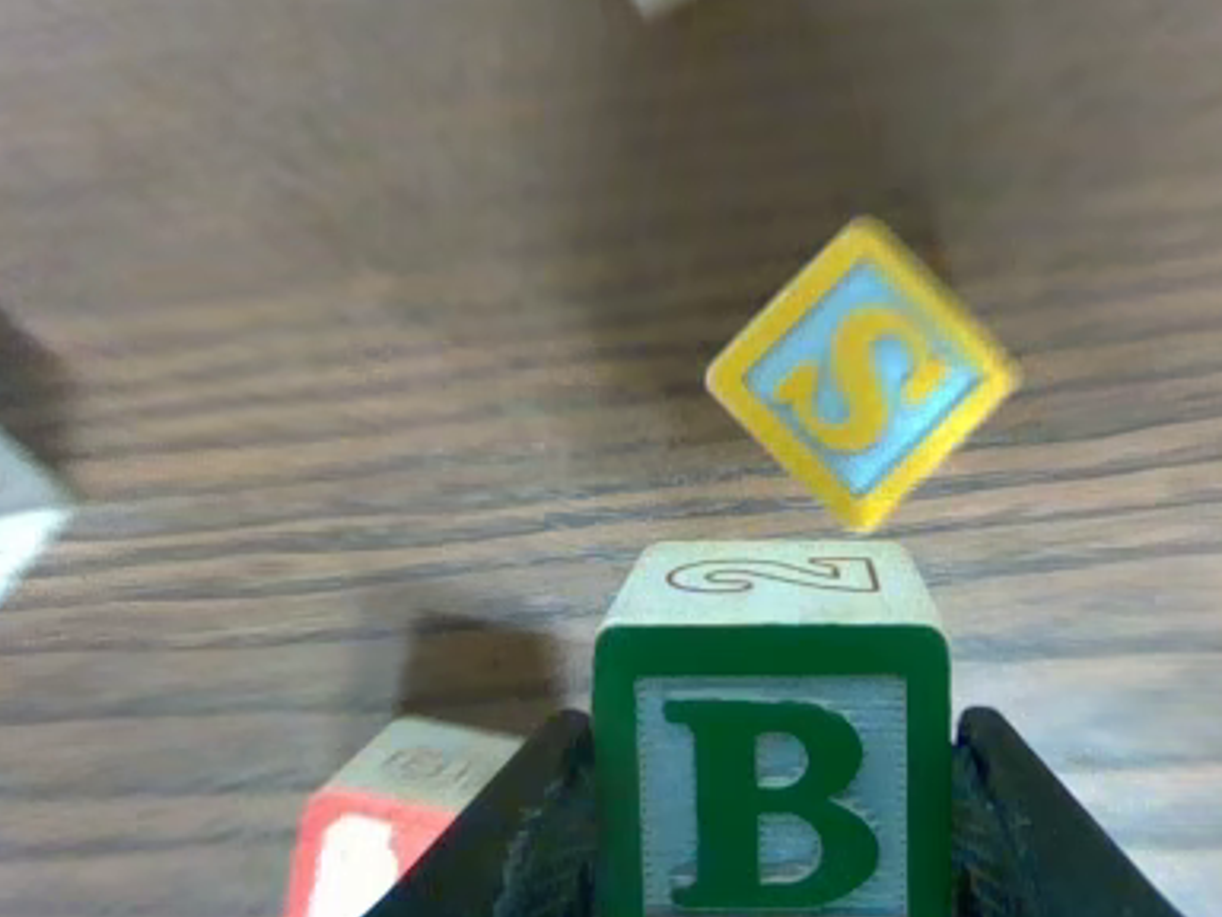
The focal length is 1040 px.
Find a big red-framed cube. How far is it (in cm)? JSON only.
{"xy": [389, 800], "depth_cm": 13.7}
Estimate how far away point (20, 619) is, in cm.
16.7
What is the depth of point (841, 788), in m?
0.082
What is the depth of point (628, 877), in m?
0.085
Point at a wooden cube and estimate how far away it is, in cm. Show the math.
Location: (771, 708)
Endpoints: (596, 749), (946, 749)
Apparent size = 946 − 596 = 350 px
True size ≈ 2.8 cm
Distance from the camera = focal length × true size ÷ apparent size = 1040 × 2.8 ÷ 350 = 8.3 cm
